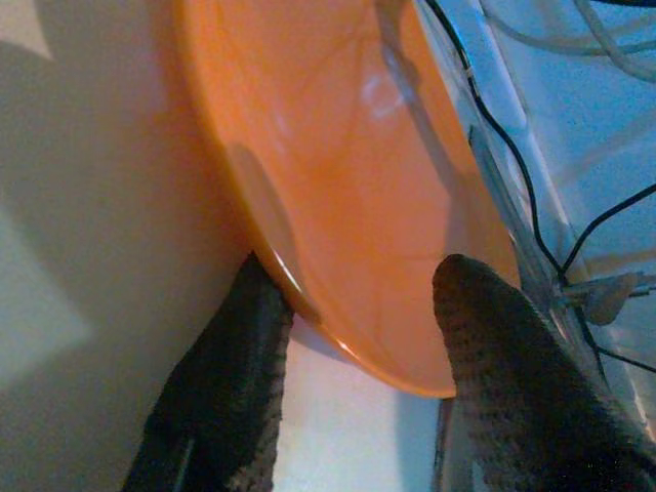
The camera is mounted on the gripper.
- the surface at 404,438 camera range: 14.5 centimeters
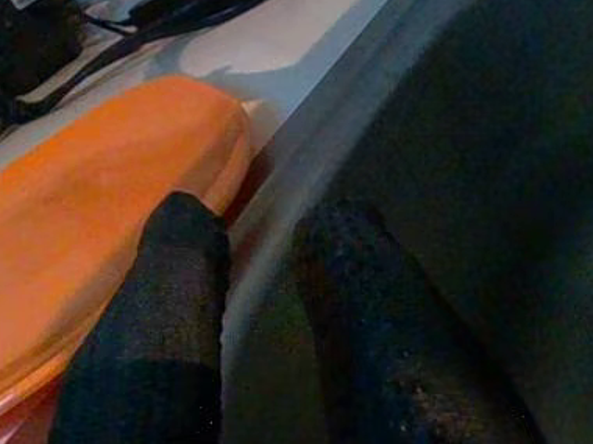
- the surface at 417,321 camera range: 7.2 centimeters
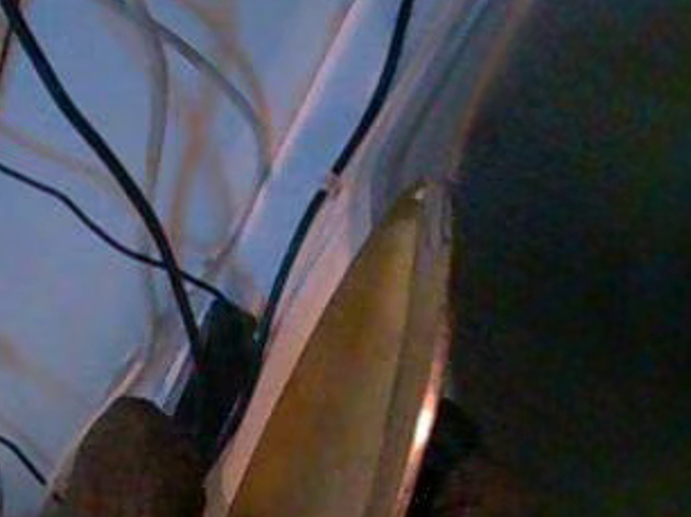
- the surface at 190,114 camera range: 50.7 centimeters
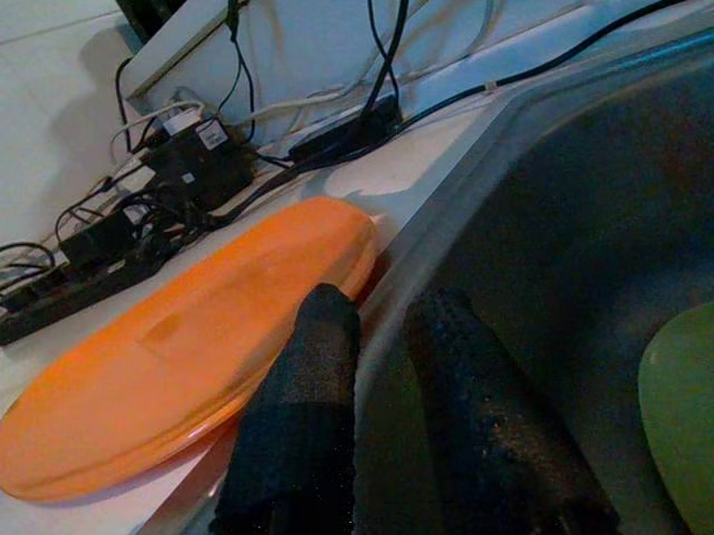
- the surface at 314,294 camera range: 10.6 centimeters
